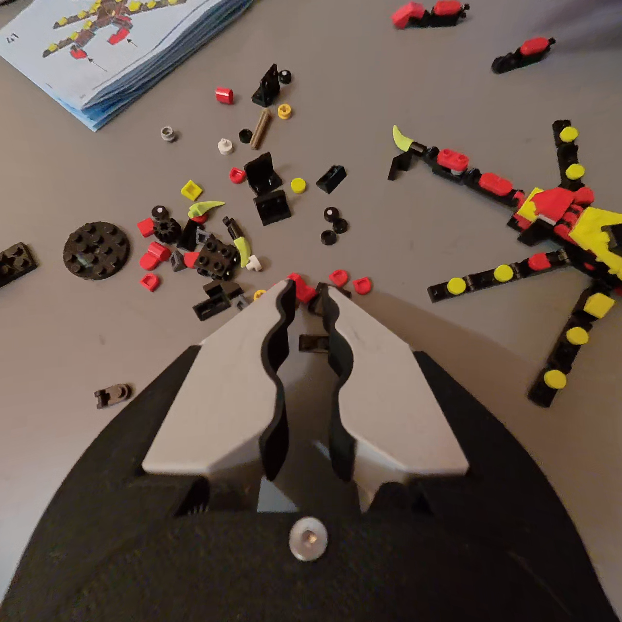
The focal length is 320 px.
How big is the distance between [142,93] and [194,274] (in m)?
0.125

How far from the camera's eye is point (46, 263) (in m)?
0.169

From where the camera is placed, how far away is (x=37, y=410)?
148 millimetres

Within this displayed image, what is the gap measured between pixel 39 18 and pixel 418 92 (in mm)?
241

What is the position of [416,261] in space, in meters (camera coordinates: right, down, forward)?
(0.054, -0.025, 0.165)

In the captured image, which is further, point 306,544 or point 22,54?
point 22,54

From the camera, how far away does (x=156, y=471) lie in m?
0.063

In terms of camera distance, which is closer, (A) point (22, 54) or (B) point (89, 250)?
(B) point (89, 250)

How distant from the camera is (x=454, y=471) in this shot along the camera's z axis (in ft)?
0.207

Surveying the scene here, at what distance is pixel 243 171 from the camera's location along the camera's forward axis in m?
0.179

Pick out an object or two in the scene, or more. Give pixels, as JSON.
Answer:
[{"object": "red brick", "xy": [303, 289]}]

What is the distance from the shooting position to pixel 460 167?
6.47 inches

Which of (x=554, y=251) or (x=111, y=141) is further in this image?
(x=111, y=141)

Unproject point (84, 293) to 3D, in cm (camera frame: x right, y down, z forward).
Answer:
(-11.4, -0.9, 16.4)

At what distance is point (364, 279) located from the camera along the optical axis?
0.160 m

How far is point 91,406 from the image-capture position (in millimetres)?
148

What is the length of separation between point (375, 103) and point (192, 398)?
196 millimetres

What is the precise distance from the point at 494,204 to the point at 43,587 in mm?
211
